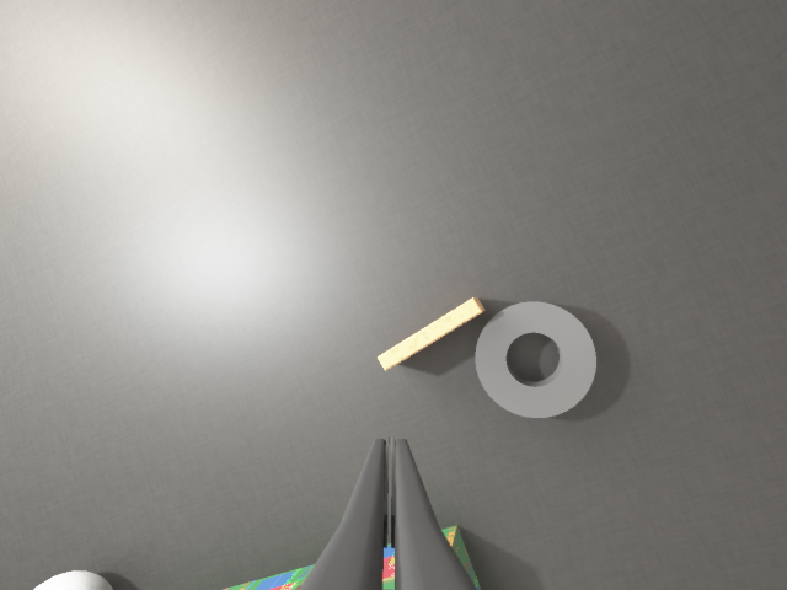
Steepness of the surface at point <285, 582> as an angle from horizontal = 90 degrees
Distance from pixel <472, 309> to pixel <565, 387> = 7.0 cm
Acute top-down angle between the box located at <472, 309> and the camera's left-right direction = 32 degrees
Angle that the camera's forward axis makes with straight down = 14 degrees
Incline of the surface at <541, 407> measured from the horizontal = 0 degrees
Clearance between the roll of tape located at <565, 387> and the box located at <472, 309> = 0.6 cm
